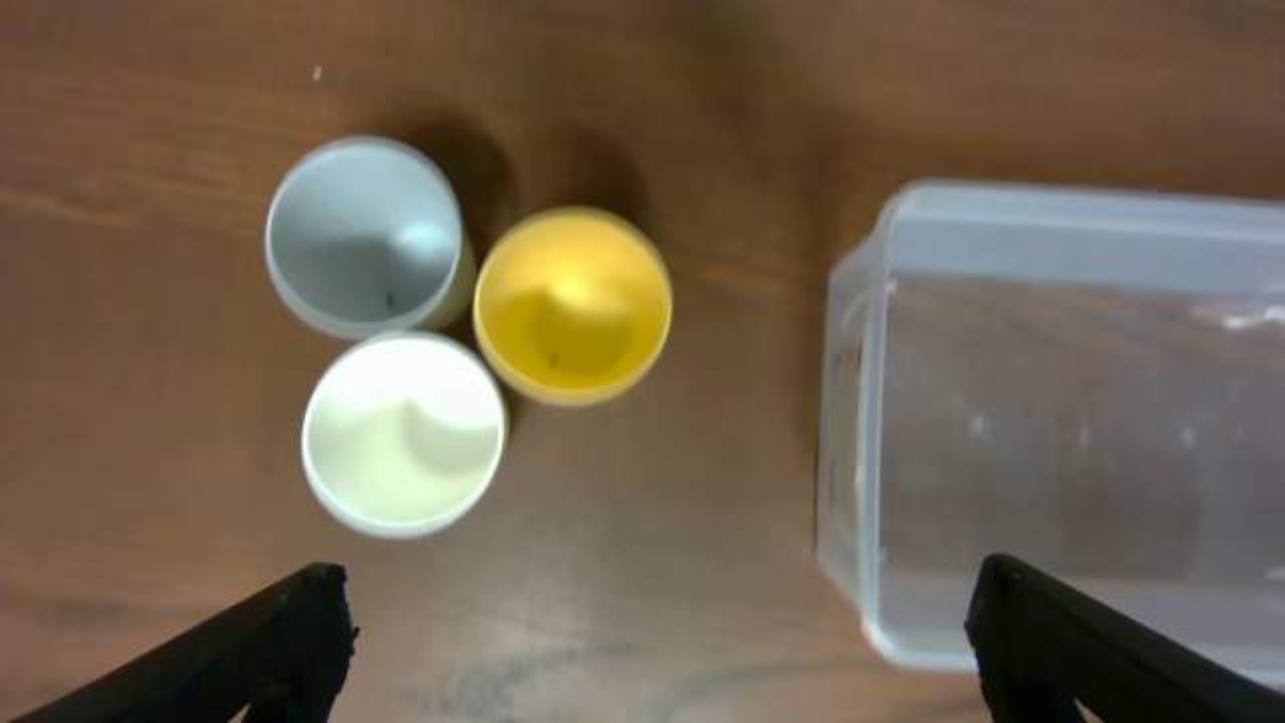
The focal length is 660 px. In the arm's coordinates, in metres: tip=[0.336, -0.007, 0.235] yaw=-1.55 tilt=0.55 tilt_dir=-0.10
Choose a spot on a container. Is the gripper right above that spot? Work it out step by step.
Container: at (1055, 382)
Spot straight below the gripper: (612, 477)
Gap right in the picture: about 0.243 m
Gap up in the picture: about 0.052 m
Picture right, in the arm's axes = (cos(yaw), sin(yaw)) = (cos(-1.55), sin(-1.55)) = (0.021, -1.000)
Picture up, in the arm's axes = (-sin(yaw), cos(yaw)) = (1.000, 0.021)
Move = gap right * picture right + gap up * picture up = 0.243 * (0.021, -1.000) + 0.052 * (1.000, 0.021) = (0.057, -0.242) m
New position = tip + move = (0.336, -0.007) + (0.057, -0.242) = (0.393, -0.249) m
Distance to move = sqrt(0.057^2 + (-0.242)^2) = 0.249 m
Lined up (within 0.02 m)? 0.249 >= 0.02, so no
